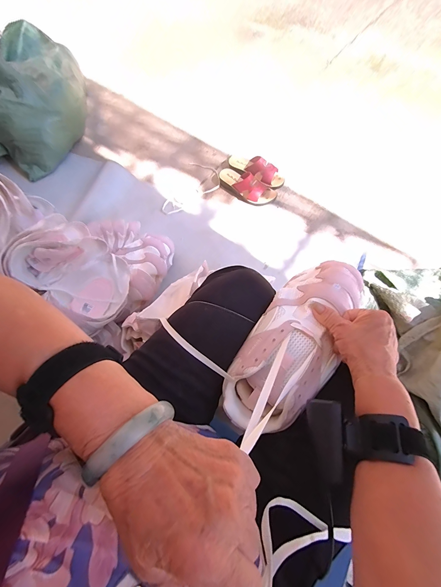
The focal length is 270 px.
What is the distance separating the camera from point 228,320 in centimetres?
36.7

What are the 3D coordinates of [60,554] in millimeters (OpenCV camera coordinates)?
(-100, 164, 172)

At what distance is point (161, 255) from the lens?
0.836 meters

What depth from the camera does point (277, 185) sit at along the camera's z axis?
3.295 feet

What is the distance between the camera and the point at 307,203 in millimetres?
990

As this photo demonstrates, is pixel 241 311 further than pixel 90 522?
Yes

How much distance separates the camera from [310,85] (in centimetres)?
132.6

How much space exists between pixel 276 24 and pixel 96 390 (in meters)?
1.971

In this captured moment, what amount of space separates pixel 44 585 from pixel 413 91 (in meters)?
1.900

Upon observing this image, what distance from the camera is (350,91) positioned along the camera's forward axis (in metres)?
1.271

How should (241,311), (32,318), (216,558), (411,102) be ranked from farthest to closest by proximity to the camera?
(411,102), (241,311), (32,318), (216,558)

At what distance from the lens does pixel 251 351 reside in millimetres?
350

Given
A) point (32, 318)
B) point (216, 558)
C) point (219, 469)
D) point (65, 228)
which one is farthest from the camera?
point (65, 228)

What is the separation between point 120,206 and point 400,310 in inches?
38.35

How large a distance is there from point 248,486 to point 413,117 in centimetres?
166.6

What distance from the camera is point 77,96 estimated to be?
101.0cm

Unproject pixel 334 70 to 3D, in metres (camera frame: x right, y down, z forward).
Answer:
(0.543, -1.066, 1.304)

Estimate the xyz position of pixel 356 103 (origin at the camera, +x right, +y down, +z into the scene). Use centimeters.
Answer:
(62.4, -87.2, 125.6)

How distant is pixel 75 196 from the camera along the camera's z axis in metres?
1.032

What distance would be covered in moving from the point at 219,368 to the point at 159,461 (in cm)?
21.1

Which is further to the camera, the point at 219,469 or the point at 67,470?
the point at 67,470

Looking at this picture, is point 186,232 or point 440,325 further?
point 186,232

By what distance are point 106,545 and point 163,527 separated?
77 mm
